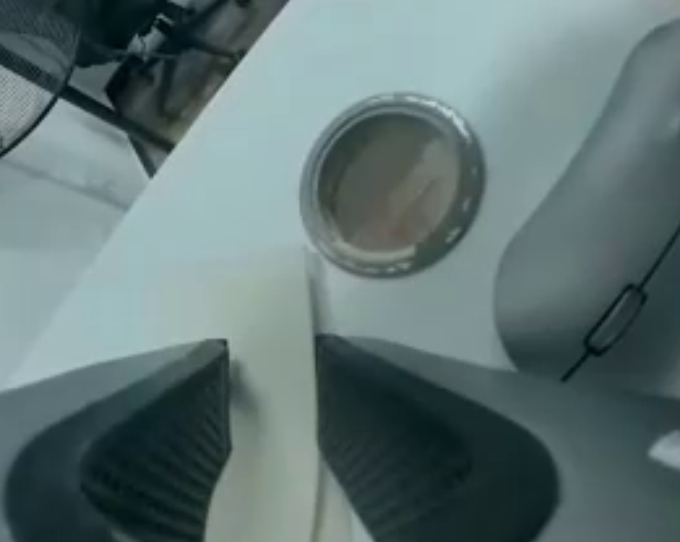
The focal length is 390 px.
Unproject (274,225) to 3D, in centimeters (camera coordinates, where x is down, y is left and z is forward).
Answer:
(-1.7, 2.5, 15.4)

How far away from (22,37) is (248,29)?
97.3 centimetres

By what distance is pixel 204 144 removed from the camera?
0.598 feet

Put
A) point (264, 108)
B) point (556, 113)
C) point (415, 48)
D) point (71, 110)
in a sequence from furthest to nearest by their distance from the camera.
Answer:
point (71, 110) > point (264, 108) > point (415, 48) > point (556, 113)

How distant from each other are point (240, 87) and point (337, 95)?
5.9 centimetres

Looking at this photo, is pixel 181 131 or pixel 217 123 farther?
pixel 181 131

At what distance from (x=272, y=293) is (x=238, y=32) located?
5.055 feet

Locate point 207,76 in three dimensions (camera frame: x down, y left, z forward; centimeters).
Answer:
(-74.5, 50.7, 133.6)

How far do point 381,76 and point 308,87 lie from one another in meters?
0.035

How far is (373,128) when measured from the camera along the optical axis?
0.461 feet

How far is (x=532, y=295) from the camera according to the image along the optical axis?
3.78 inches

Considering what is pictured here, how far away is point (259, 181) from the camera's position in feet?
0.531

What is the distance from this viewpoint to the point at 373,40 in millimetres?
147

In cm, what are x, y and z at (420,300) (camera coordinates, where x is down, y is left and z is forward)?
(0.9, -2.4, 12.4)

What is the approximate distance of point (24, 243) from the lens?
1.912ft

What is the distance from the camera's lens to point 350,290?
0.440 feet

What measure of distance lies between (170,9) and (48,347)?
1.585 meters

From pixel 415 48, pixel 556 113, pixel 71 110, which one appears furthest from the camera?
pixel 71 110

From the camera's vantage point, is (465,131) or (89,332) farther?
(89,332)

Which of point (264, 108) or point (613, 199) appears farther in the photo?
point (264, 108)

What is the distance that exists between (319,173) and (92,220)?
88.0 cm

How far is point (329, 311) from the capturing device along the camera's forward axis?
13.5 centimetres

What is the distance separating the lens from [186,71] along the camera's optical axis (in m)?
1.400
